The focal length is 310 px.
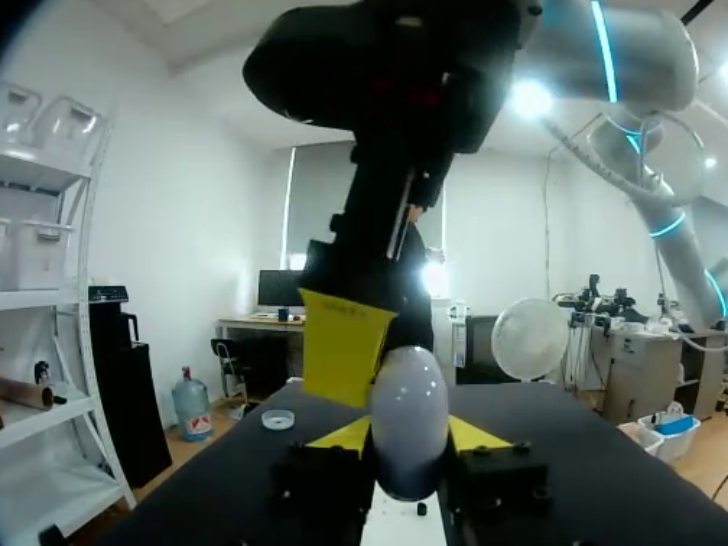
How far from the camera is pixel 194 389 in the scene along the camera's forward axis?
1.596 metres

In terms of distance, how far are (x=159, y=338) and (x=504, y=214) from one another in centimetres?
308.0

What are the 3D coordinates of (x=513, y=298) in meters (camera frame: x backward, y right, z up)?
(-2.594, 1.391, -0.219)

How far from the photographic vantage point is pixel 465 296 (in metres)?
2.667

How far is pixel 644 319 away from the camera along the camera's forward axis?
1.450 metres

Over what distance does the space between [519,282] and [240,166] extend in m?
2.860

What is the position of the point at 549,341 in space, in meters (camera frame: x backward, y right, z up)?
(-0.968, 0.693, -0.249)

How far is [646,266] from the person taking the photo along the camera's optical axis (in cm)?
205.7

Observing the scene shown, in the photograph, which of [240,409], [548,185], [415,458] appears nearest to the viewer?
[415,458]

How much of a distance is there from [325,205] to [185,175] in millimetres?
1407

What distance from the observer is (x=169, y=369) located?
174.4 centimetres

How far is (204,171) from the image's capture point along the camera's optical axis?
2.147m

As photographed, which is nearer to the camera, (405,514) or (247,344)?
(405,514)

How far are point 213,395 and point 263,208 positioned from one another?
1890mm

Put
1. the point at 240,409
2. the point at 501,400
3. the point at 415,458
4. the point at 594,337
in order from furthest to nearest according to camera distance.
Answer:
1. the point at 240,409
2. the point at 594,337
3. the point at 501,400
4. the point at 415,458

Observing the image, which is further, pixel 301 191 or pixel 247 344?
pixel 301 191

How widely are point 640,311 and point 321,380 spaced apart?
3.331 m

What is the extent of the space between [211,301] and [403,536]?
2422 millimetres

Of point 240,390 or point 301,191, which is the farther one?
point 301,191

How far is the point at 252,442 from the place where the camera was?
404mm

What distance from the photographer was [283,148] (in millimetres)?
3098

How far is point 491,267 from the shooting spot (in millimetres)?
2656

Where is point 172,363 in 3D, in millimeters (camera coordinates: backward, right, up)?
(-1775, -1379, -581)
